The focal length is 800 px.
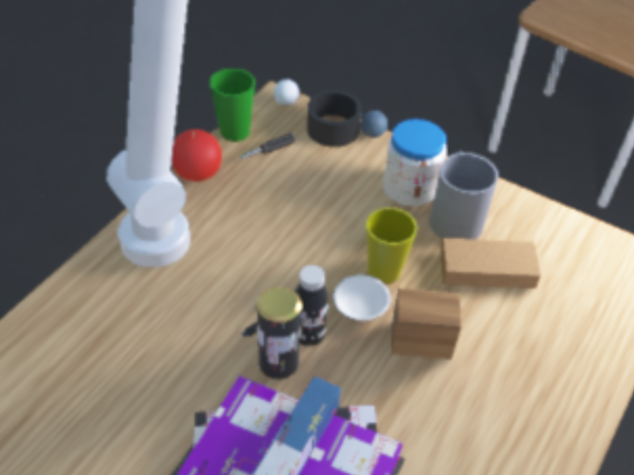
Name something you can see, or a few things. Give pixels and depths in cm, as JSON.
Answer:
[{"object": "bottle", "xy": [312, 306], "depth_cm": 100.7}, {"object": "box", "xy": [490, 264], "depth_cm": 114.3}, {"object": "cup", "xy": [388, 254], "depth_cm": 109.0}]

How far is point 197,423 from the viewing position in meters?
0.956

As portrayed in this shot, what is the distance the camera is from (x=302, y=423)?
90.2 centimetres

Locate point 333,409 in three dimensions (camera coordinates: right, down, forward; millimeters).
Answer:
(21, 207, 944)

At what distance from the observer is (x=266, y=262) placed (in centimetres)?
117.0

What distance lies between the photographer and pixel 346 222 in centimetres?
123.2

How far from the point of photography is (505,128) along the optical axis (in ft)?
8.606

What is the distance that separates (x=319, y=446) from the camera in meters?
0.930

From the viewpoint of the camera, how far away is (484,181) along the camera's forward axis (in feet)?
3.955

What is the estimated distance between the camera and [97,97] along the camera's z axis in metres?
2.648

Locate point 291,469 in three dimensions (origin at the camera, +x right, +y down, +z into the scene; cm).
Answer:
(-2.7, 25.6, 86.2)

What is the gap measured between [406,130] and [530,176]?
4.448 ft

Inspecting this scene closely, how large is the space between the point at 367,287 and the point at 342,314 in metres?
0.056
